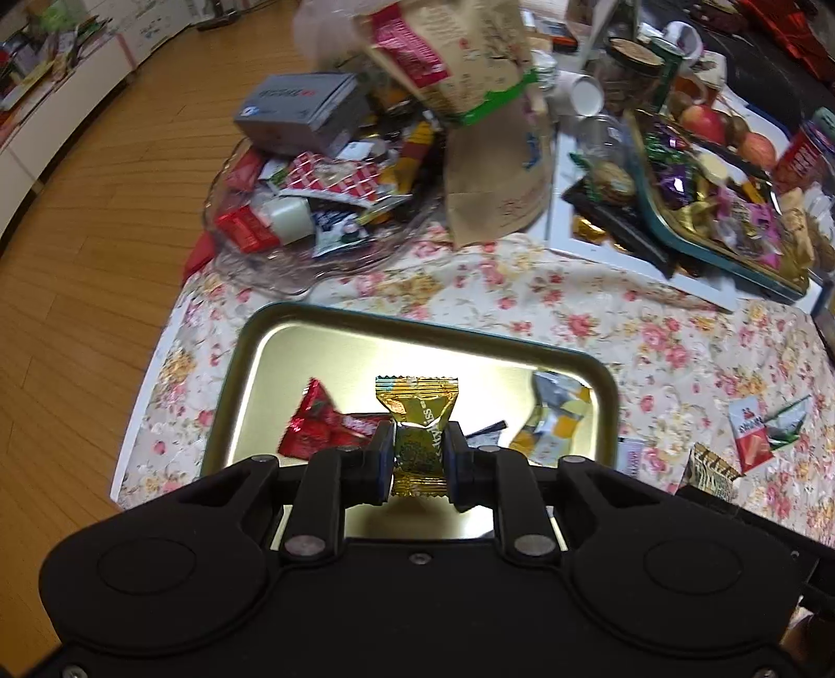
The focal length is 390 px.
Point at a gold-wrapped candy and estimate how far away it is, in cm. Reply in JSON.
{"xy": [421, 403], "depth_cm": 15.0}
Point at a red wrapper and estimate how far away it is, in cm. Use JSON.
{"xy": [317, 427], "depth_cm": 27.1}
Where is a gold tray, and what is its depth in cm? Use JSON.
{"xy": [288, 344], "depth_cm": 31.9}
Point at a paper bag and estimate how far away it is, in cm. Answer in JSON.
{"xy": [500, 166], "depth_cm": 30.6}
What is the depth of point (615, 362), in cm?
31.6
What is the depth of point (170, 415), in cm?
28.7
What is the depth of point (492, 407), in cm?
30.0
